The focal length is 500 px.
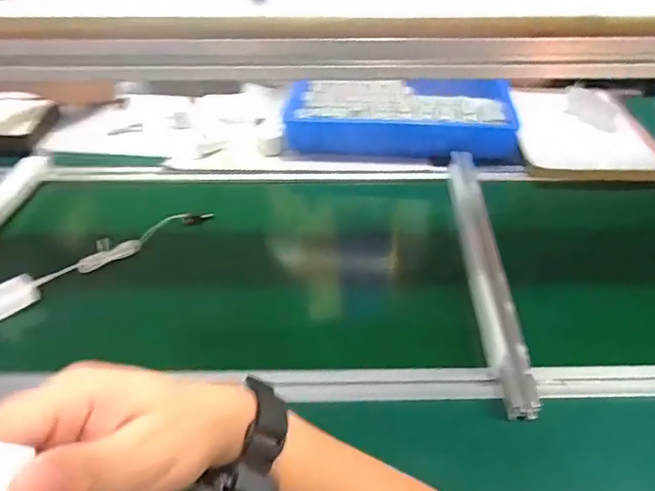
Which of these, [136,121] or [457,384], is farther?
[136,121]

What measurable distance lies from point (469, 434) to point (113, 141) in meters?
0.82

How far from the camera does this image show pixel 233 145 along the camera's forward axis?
965 mm

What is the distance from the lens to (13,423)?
0.22 m

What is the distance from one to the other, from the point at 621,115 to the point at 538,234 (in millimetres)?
319

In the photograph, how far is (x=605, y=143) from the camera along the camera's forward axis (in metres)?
0.97

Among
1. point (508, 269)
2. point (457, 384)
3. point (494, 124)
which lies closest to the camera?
point (457, 384)

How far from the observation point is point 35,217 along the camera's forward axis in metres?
0.85

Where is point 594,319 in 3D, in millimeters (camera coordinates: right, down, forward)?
(602, 166, 1082)

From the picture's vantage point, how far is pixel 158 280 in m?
0.91

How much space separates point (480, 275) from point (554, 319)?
0.66 meters

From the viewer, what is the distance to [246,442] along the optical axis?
0.30 meters

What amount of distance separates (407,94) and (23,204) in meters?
0.71

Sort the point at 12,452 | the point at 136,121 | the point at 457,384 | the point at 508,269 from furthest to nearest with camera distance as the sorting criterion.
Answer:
the point at 508,269 → the point at 136,121 → the point at 457,384 → the point at 12,452

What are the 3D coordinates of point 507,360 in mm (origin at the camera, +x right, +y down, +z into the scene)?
(202, 129, 547)

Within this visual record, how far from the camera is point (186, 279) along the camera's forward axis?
0.93m

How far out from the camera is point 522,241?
1190 millimetres

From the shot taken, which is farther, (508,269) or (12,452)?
(508,269)

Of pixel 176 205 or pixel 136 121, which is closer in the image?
pixel 176 205

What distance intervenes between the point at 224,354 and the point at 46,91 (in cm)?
66.2

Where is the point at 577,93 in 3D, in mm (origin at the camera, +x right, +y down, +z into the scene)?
(516, -314, 995)

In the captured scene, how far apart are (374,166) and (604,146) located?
468mm

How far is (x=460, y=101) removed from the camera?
963mm
